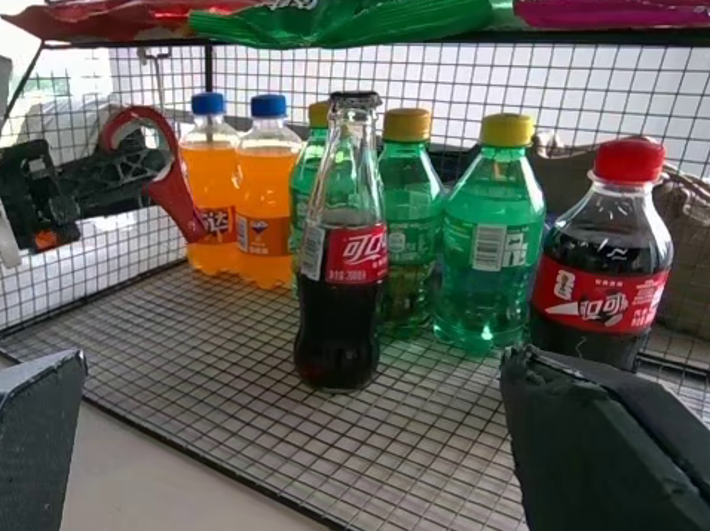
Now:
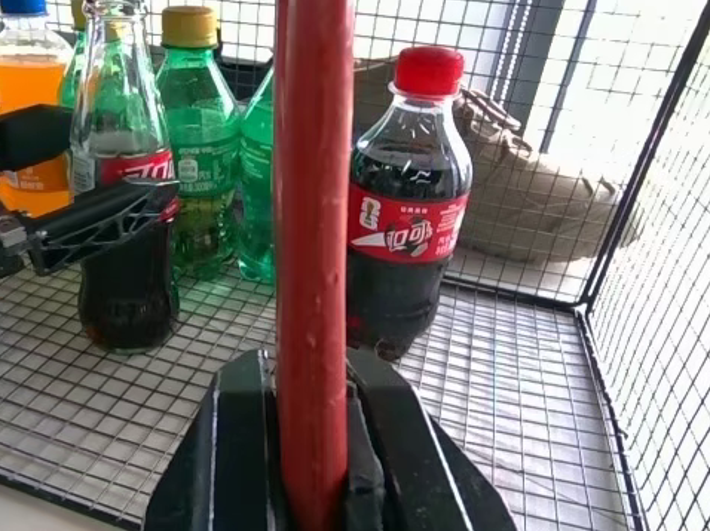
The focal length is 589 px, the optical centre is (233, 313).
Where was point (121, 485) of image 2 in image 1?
[324, 493]
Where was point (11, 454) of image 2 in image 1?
[236, 456]
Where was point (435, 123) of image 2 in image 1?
[634, 206]
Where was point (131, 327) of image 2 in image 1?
[337, 369]
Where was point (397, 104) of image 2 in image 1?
[595, 189]
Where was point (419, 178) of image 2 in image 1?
[615, 255]
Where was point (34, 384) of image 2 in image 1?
[255, 407]
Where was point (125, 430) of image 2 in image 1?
[328, 452]
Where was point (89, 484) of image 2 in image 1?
[299, 488]
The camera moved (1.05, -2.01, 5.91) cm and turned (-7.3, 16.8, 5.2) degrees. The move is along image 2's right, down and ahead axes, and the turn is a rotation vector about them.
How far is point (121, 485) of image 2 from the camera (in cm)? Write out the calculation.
Same point in image 1: (324, 493)
Lens distortion: small
Corrected for the turn = (324, 493) rotated by (7.3, -16.8, -5.2) degrees = (162, 412)
Disparity in y = 412 − 485 = -73 px
Pixels from centre = 412 − 313 = 99 px
Depth = (focal length × move down − pixels from centre × move ahead) / disparity = (589 × (-2.01) − 99 × 5.91) / (-73) = (-1183.89 − 585.09) / (-73) = -1768.98 / (-73) = 24.2 cm
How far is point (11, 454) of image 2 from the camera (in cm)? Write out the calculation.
Same point in image 1: (236, 456)
Lens distortion: small
Corrected for the turn = (236, 456) rotated by (7.3, -16.8, -5.2) degrees = (70, 389)
Disparity in y = 389 − 454 = -65 px
Pixels from centre = 389 − 313 = 76 px
Depth = (focal length × move down − pixels from centre × move ahead) / disparity = (589 × (-2.01) − 76 × 5.91) / (-65) = (-1183.89 − 449.16) / (-65) = -1633.05 / (-65) = 25.1 cm
